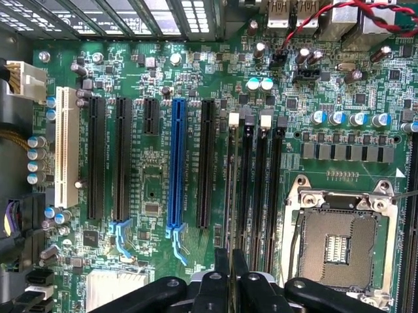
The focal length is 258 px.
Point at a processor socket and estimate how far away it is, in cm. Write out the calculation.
Location: (340, 241)
Endpoints: (282, 236), (394, 245)
Apparent size = √((394 - 282)² + (245 - 236)²) = 112 px
Physical size ≈ 7.8 cm
Depth = focal length × physical size / apparent size = 258 × 7.8 / 112 = 18.0 cm
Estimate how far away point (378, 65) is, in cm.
17.4
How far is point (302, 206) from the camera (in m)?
0.178
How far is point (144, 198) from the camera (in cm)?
19.4
